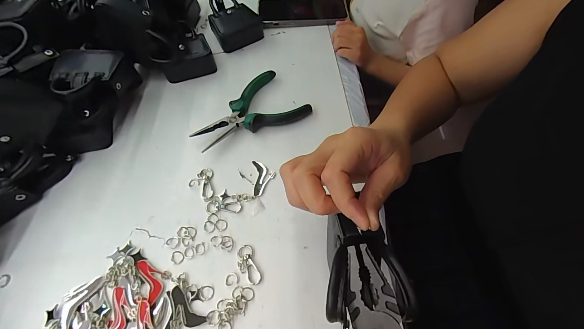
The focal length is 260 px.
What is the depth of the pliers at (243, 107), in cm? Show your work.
Edge pixels: (192, 137), (268, 70)
True size across the line of sight ≈ 13.7 cm
Size in the image = √((268 - 192)² + (137 - 70)²) = 101 px
Depth = focal length × true size / size in the image = 260 × 13.7 / 101 = 35.3 cm
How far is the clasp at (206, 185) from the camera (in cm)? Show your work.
Edge pixels: (203, 168), (210, 200)
True size across the line of sight ≈ 3.8 cm
Size in the image = √((210 - 203)² + (200 - 168)²) = 33 px
Depth = focal length × true size / size in the image = 260 × 3.8 / 33 = 29.9 cm
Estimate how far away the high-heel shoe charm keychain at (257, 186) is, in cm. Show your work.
Edge pixels: (201, 190), (275, 175)
True size across the line of sight ≈ 8.8 cm
Size in the image = √((275 - 201)² + (190 - 175)²) = 76 px
Depth = focal length × true size / size in the image = 260 × 8.8 / 76 = 30.1 cm
